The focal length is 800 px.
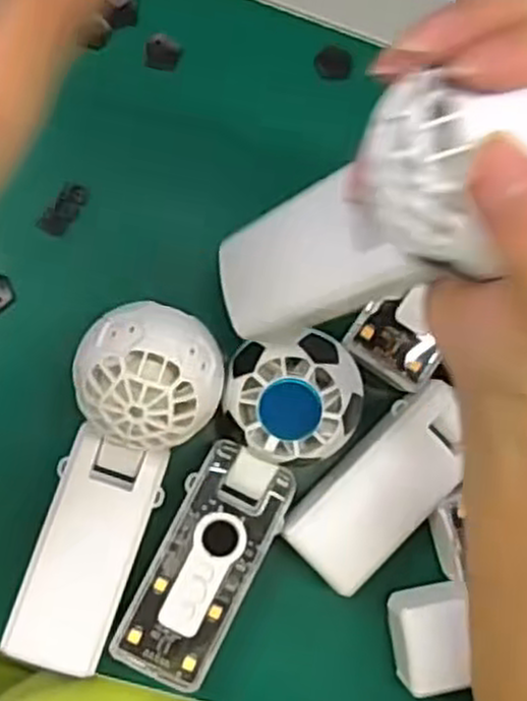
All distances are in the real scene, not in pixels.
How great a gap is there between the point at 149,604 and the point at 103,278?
168 mm

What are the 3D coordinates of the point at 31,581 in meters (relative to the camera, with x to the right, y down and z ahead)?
(-0.103, 0.103, 0.352)

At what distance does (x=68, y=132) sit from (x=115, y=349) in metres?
0.14

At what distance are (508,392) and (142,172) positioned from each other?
255 millimetres

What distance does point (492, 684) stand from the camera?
0.34 metres

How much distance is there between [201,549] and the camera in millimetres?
362

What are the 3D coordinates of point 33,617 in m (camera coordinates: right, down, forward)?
(-0.102, 0.118, 0.351)

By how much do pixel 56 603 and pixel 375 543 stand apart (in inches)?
5.82

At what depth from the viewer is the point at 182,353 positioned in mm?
329

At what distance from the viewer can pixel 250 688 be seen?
40.7 cm

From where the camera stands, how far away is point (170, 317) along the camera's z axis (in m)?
0.34

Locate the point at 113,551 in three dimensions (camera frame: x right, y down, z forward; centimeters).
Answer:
(-6.8, 9.1, 36.0)

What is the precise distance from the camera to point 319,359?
346mm

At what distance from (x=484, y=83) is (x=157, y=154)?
271 millimetres

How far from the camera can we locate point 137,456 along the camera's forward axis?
364 millimetres

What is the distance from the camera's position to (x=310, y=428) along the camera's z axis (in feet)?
1.15

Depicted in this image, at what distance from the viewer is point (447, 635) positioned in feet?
1.19
